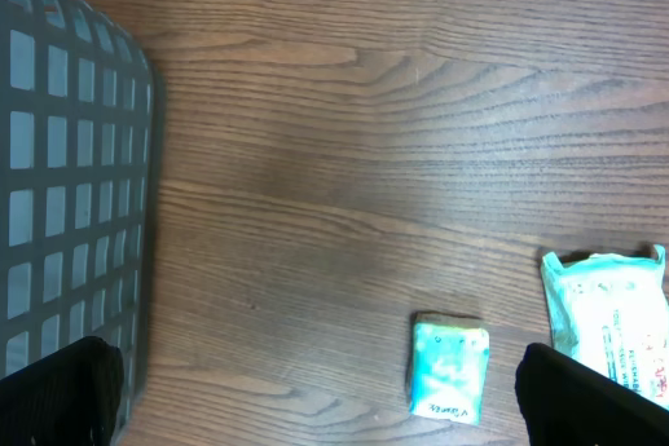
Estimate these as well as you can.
Would the teal packet at (449, 362) remain out ahead of the end effector after it moves 10 centimetres forward? Answer: Yes
how far is the teal packet at (449, 362) off the gripper line vertically in the hand cam
I need it in cm. No need to be exact. Answer: Down: 16 centimetres
Is the teal packet at (449, 362) to the gripper's left or to its right? Answer: Right
